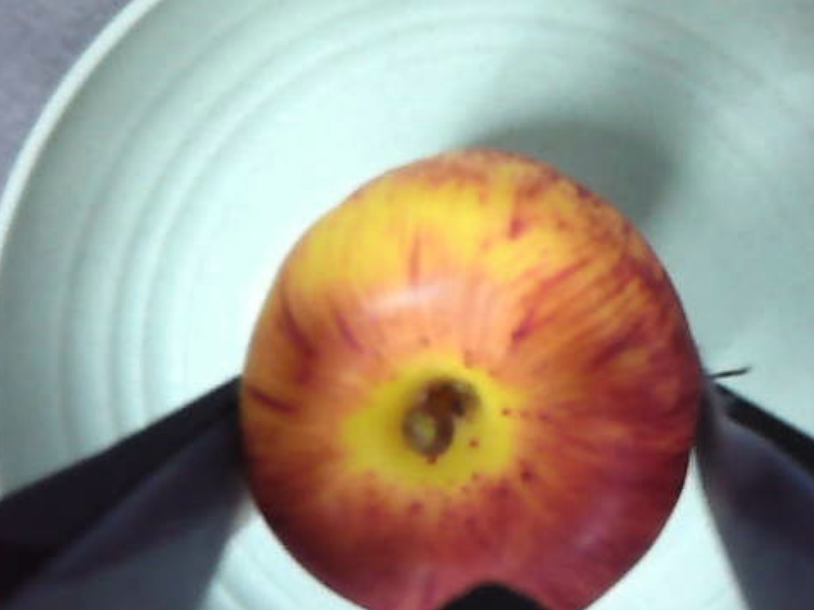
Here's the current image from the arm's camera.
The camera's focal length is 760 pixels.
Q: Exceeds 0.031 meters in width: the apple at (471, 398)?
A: Yes.
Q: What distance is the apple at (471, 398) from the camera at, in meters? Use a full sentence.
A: From the viewpoint of this photo, the apple at (471, 398) is 0.098 meters away.
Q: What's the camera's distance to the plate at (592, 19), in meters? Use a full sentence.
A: The range from the camera to the plate at (592, 19) is 0.152 meters.
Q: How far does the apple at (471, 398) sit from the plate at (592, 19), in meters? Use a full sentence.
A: distance from the plate at (592, 19) to the apple at (471, 398) is roughly 0.087 meters
